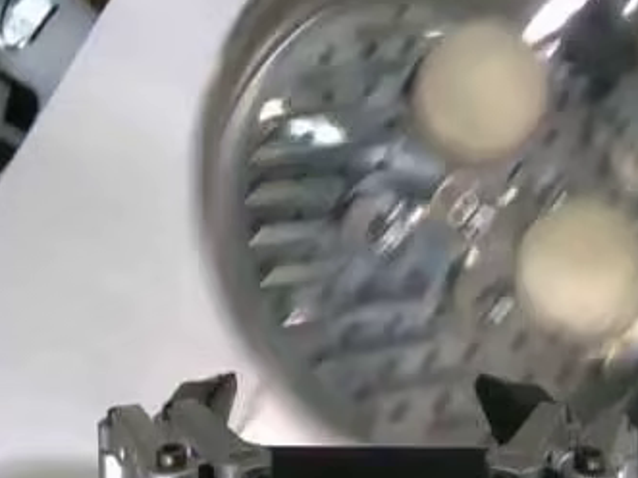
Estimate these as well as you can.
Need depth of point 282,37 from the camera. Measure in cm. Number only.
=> 35.9
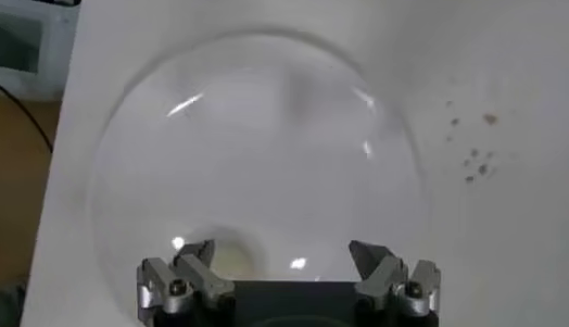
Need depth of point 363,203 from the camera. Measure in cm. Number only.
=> 37.5
